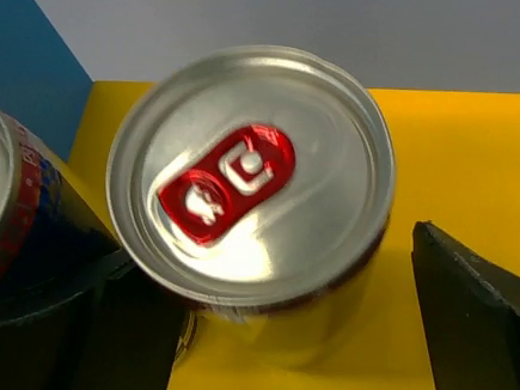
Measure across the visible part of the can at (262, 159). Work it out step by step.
Physical size: about 5.1 cm
Endpoints: (192, 300), (314, 56)
Apparent size = sqrt((314 - 192)^2 + (300 - 56)^2) = 273 px
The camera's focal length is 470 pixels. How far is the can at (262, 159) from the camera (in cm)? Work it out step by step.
Distance = focal length * physical size / apparent size = 470 * 5.1 / 273 = 8.8 cm
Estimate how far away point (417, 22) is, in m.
0.366
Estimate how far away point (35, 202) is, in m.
0.087
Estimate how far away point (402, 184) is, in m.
0.224
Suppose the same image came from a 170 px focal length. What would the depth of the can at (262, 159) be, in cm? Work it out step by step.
Distance = focal length * physical size / apparent size = 170 * 5.1 / 273 = 3.2 cm
